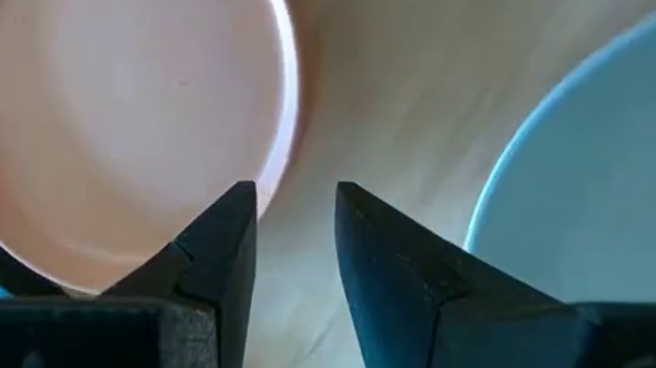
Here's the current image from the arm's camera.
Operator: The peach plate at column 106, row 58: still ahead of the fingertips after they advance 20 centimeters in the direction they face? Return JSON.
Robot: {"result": false}
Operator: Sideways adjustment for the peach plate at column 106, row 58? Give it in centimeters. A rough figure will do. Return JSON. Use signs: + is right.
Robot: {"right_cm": -8}
